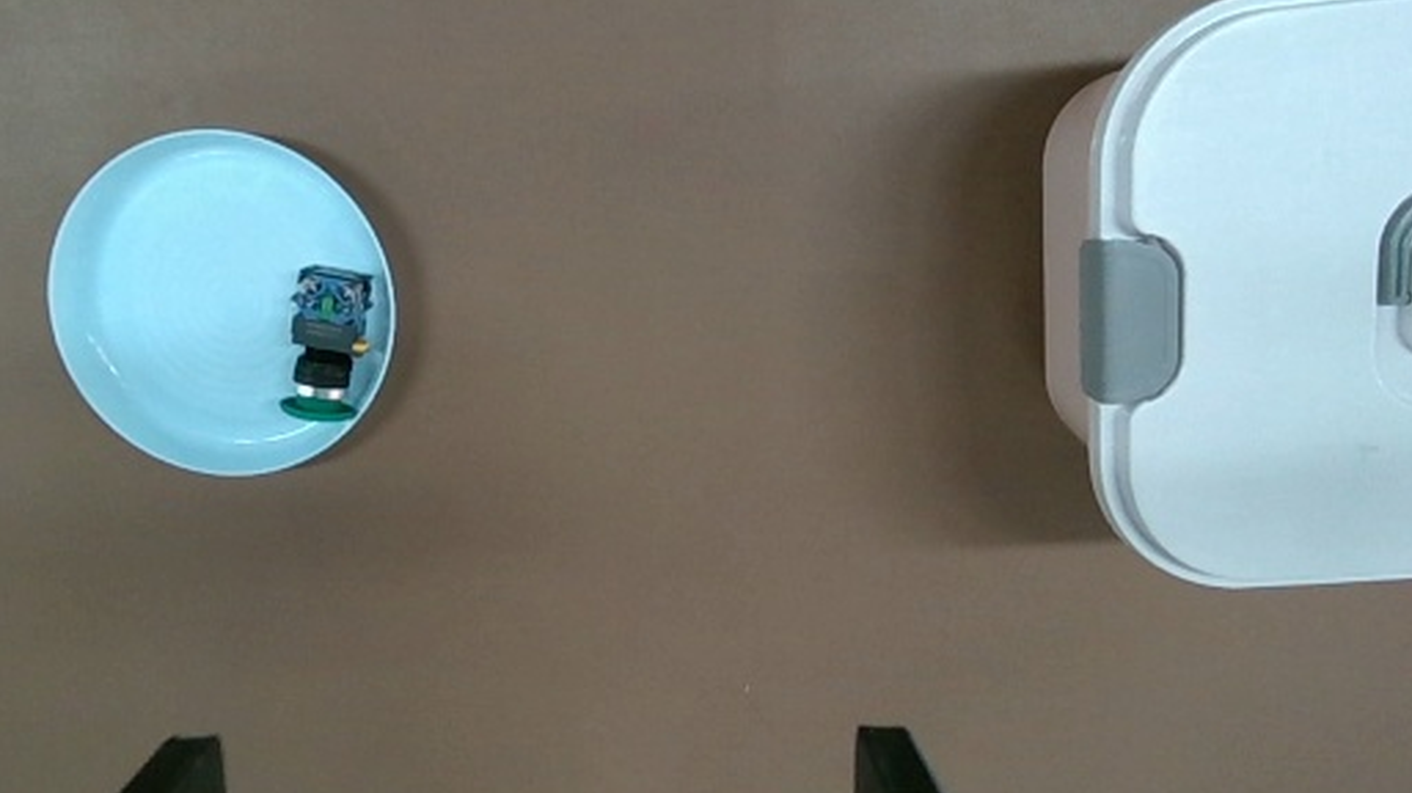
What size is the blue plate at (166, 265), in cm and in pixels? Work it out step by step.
Physical size: about 18.7 cm
Opposite edges: (48, 302), (397, 302)
Size in pixels = 397 - 48 = 349 px
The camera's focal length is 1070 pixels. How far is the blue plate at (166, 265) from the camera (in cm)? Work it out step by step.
Depth = focal length * physical size / size in pixels = 1070 * 18.7 / 349 = 57.3 cm
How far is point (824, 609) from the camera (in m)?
0.603
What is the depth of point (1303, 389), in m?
0.413
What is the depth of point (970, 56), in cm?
54.0
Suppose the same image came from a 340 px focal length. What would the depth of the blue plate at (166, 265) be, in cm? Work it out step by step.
Depth = focal length * physical size / size in pixels = 340 * 18.7 / 349 = 18.2 cm
